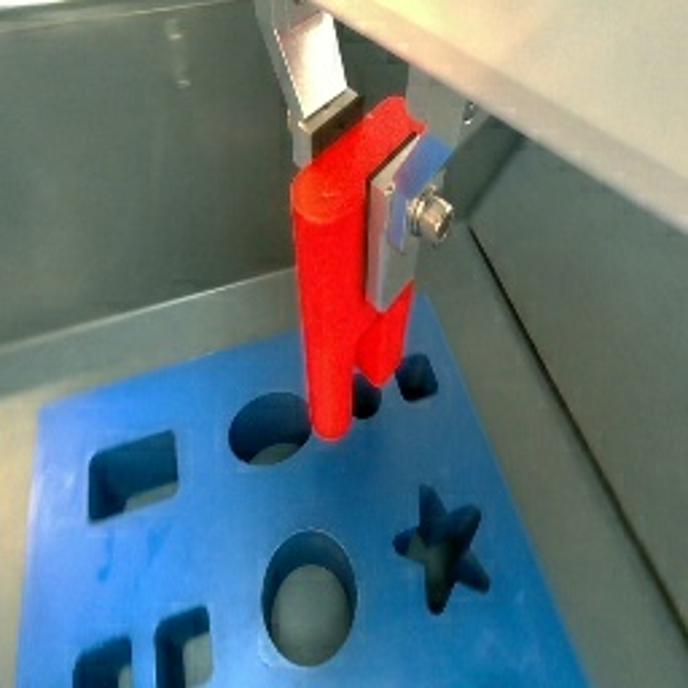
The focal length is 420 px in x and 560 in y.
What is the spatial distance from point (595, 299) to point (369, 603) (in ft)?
0.710

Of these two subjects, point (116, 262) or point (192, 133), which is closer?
point (192, 133)

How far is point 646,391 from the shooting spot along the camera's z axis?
0.839ft

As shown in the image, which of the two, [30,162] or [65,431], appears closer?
[65,431]

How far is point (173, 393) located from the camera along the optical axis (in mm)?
229

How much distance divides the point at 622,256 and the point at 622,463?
10.1 centimetres

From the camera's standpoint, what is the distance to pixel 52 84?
9.01 inches

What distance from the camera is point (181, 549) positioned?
194 mm

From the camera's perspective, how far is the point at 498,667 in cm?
17.9

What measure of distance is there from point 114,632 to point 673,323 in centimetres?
32.3

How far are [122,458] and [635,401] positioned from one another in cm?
30.3

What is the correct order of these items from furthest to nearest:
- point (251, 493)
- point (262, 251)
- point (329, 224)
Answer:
point (262, 251), point (251, 493), point (329, 224)

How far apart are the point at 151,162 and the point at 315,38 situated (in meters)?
0.188

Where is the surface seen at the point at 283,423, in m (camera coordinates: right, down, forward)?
(-0.032, 0.036, 0.256)

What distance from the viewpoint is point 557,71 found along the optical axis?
0.207 feet

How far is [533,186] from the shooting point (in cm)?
32.2

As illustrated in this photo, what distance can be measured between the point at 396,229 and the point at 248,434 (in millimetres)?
160

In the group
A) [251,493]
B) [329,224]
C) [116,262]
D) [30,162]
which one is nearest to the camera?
[329,224]

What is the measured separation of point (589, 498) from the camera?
0.267 meters

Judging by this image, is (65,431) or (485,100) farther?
(65,431)

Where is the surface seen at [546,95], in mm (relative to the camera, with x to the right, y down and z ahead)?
(33, -29, 65)

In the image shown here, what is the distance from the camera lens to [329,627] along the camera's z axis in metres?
0.225

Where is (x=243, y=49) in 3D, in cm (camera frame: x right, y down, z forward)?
(-5.6, -13.3, 25.2)
